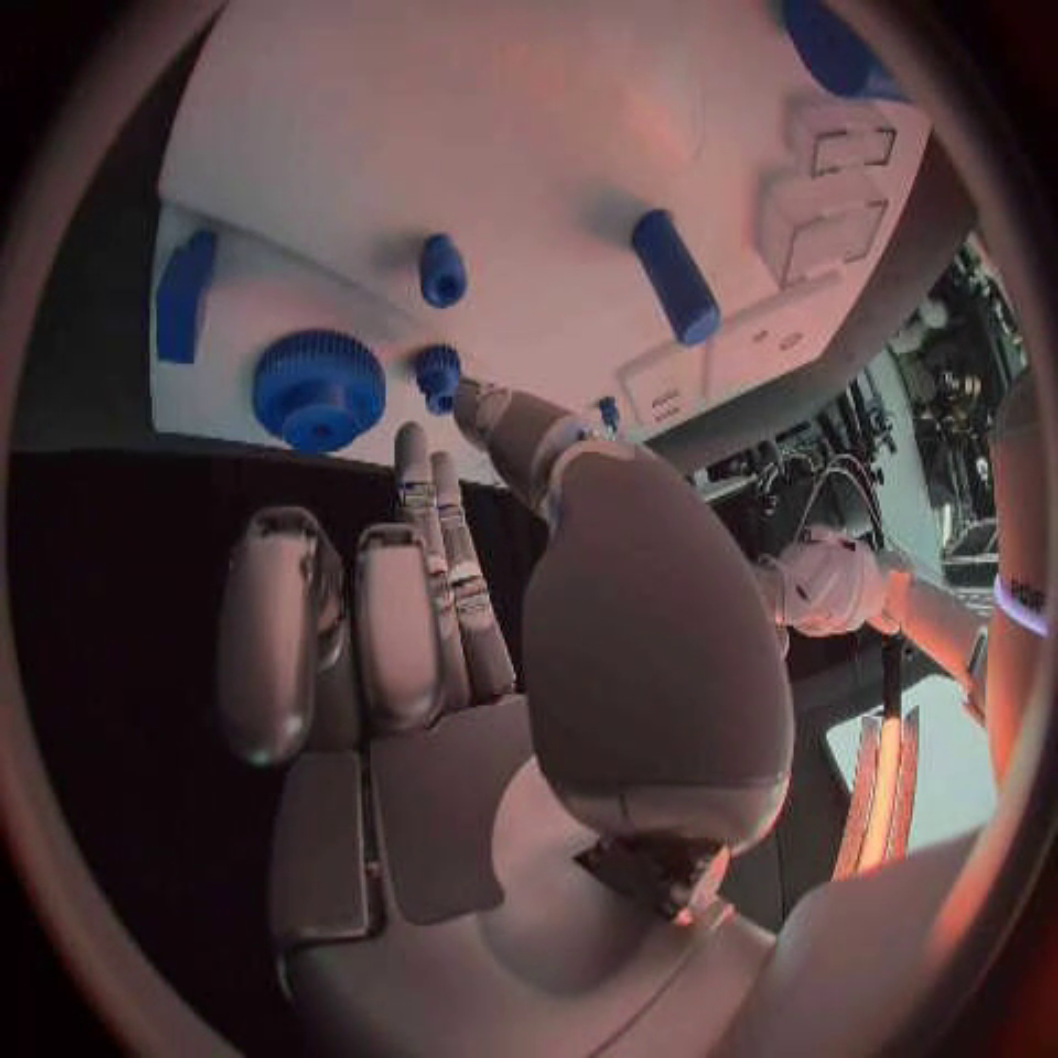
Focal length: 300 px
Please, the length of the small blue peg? About 1.8 cm, I think.
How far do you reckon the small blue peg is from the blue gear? Best guess: 6.6 cm.
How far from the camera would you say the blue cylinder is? Approximately 7.2 cm.
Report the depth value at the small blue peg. Depth: 6.7 cm.
